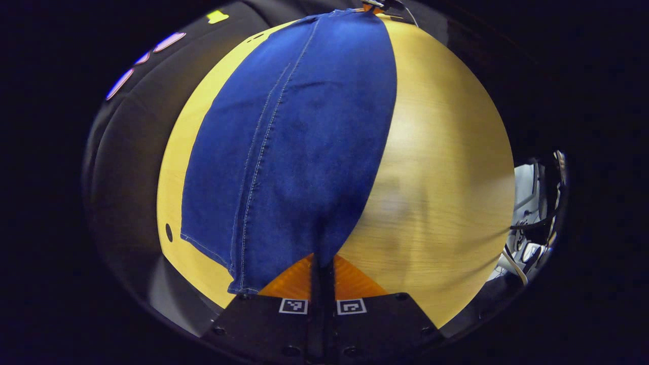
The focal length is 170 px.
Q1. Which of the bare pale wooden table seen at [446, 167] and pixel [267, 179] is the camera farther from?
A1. Pixel [267, 179].

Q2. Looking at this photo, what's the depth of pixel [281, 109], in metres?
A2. 0.181 m.

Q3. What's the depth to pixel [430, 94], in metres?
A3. 0.134 m.

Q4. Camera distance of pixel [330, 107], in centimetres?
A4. 16.3 cm.

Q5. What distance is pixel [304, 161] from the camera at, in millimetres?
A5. 162 mm.

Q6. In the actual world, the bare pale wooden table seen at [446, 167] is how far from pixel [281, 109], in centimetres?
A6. 20.4 cm.

